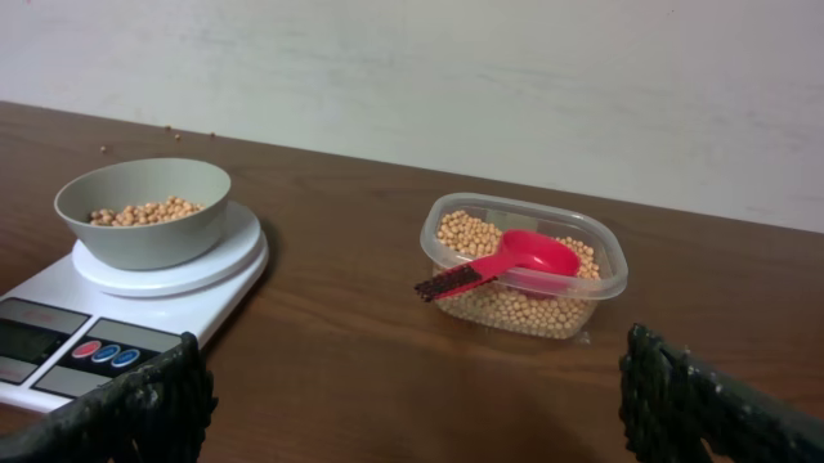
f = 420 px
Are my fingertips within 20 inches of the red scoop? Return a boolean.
True

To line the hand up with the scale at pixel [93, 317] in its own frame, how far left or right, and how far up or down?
Left 8.8 inches, down 4.2 inches.

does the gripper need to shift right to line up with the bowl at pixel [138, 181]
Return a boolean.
False

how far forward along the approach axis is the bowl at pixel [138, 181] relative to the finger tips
10.7 inches.

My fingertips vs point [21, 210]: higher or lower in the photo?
Lower.

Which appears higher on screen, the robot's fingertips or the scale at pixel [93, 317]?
The scale at pixel [93, 317].

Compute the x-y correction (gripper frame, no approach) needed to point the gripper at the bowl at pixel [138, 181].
Left 9.3 inches, down 1.6 inches.

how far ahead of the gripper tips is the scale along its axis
6.6 inches.

